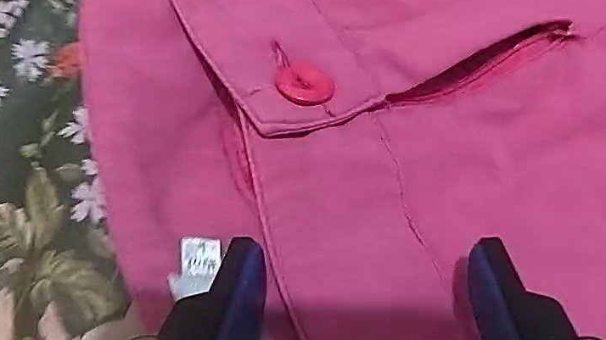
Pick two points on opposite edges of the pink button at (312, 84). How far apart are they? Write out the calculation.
Actual span ≈ 1.7 cm
Opposite edges: (275, 84), (334, 84)
Apparent span = 334 − 275 = 59 px
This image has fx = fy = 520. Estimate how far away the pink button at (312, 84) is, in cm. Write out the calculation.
Depth = focal length × actual span / apparent span = 520 × 1.7 / 59 = 15.0 cm
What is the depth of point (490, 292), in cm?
9.9
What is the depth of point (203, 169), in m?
0.14
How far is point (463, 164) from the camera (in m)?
0.16
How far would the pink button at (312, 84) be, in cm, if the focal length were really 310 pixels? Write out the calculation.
Depth = focal length × actual span / apparent span = 310 × 1.7 / 59 = 8.9 cm
